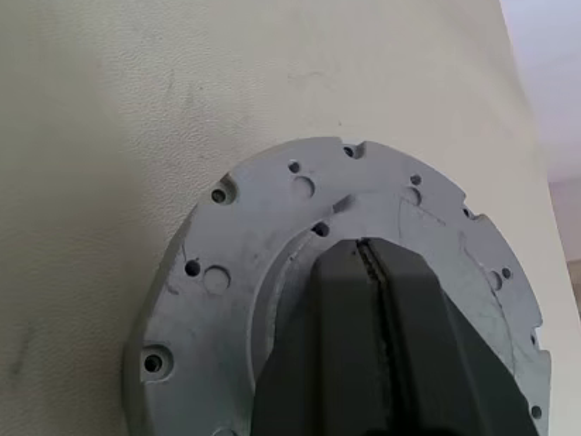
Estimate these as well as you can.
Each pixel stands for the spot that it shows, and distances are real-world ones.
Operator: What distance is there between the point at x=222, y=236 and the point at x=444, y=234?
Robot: Roughly 5.2 centimeters in a straight line.
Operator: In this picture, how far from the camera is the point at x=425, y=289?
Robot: I'd say 7.8 centimeters.
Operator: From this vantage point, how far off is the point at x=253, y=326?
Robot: Roughly 9.5 centimeters.
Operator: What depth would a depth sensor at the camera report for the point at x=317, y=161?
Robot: The depth is 11.4 centimeters.
